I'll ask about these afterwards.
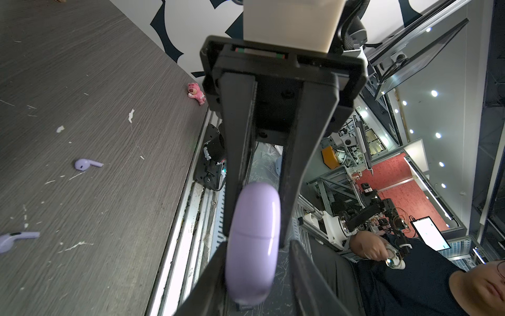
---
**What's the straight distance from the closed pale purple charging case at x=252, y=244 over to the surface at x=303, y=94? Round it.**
3 in

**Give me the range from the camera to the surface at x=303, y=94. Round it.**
4 in

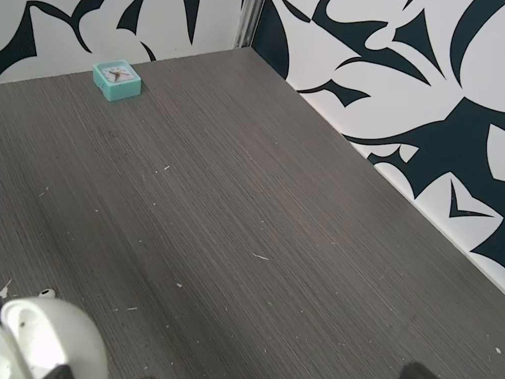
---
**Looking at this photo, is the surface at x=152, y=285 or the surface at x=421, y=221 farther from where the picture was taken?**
the surface at x=421, y=221

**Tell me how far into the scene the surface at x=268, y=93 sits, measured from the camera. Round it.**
28 in

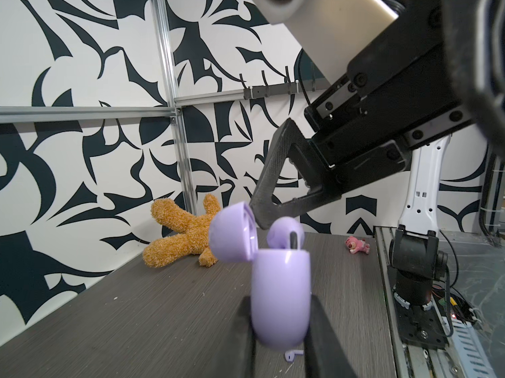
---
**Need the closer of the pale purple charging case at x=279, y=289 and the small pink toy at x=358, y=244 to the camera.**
the pale purple charging case

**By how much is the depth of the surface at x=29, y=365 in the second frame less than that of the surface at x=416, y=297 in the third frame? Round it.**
12 in

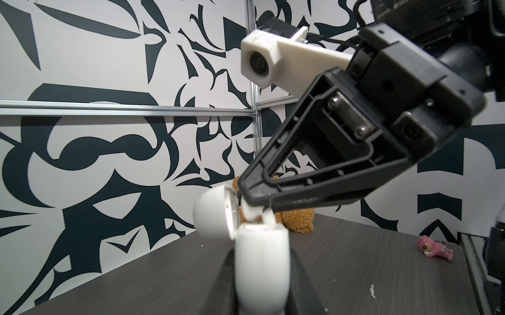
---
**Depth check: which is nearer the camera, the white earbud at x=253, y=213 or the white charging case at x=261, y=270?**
the white charging case

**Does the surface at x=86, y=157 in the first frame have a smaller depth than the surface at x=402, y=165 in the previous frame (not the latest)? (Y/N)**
N

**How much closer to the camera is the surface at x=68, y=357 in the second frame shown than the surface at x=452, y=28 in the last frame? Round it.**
1 in

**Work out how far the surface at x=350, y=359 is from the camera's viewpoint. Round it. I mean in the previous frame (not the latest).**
14 in

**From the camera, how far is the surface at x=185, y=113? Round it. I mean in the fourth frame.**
27 in

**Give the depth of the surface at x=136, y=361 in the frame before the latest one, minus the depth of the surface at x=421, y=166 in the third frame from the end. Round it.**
-9 in

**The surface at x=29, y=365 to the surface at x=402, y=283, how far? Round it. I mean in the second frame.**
20 in

